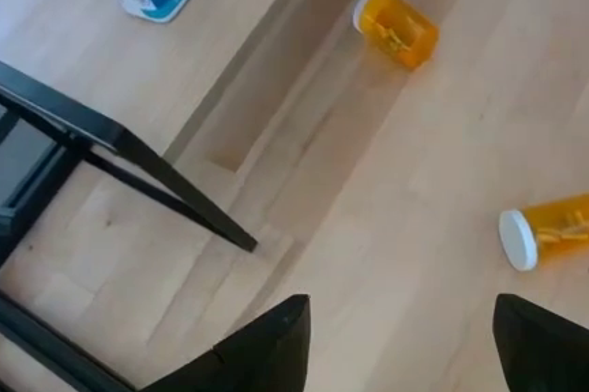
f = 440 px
Moving the white cap at pixel (514, 230) the least distance sideways to touch a side border, which border, left or right, would it touch? -> right
After a vertical cut through the gripper's center, which piece, right or left, should I keep to hold on to the orange bottle at pixel (548, 230)? -> right
If the image centre were the origin and the x-axis pointed right, would the white cap at pixel (514, 230)'s x value be positive or negative? -> positive
Suppose someone pokes the orange bottle at pixel (548, 230) so it slides right in the picture; does it go toward the centre or away from the centre of the frame? -> away from the centre
